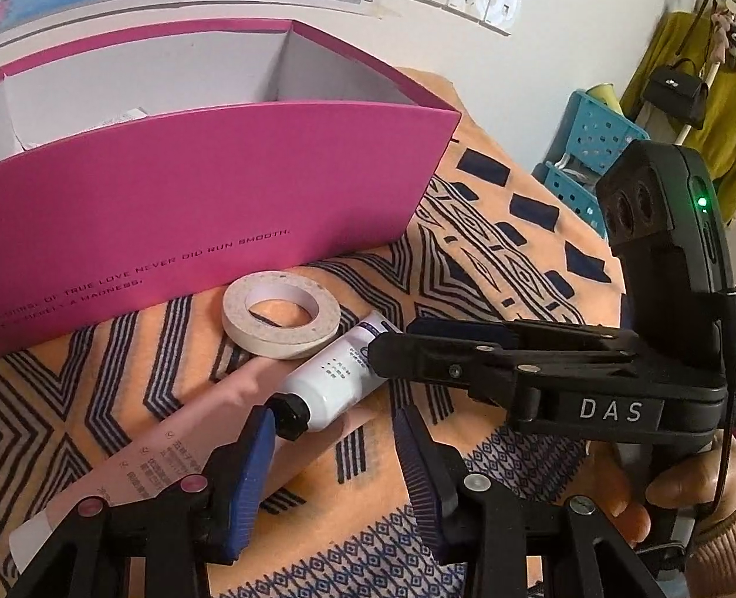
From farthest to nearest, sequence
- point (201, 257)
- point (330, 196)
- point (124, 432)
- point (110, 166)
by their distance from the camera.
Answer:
point (330, 196)
point (201, 257)
point (124, 432)
point (110, 166)

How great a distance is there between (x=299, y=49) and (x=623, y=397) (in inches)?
14.51

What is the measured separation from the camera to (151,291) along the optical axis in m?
0.161

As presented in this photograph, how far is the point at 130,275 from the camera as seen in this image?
0.476 ft

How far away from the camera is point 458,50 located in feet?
1.495

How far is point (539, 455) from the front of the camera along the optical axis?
0.565 feet

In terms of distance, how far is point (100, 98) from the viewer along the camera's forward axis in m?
0.229

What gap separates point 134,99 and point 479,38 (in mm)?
502

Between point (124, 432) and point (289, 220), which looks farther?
point (289, 220)

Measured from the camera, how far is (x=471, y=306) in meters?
0.234

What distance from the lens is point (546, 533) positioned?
6.1 centimetres

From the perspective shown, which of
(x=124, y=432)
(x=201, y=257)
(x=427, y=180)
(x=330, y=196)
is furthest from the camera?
(x=427, y=180)

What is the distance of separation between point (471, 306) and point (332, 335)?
0.106 meters

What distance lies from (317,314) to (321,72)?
0.232m

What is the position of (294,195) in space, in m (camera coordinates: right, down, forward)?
(-0.035, -0.051, 0.170)

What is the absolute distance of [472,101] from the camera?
0.556 m

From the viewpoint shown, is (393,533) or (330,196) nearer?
(393,533)

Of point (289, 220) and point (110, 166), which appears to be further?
point (289, 220)

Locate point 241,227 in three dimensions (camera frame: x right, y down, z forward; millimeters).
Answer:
(-61, -36, 167)

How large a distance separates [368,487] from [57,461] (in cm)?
14.2

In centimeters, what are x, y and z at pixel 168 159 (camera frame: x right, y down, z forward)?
(-7.5, -5.5, 11.6)

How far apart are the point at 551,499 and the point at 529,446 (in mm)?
34

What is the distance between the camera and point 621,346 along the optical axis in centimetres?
12.8
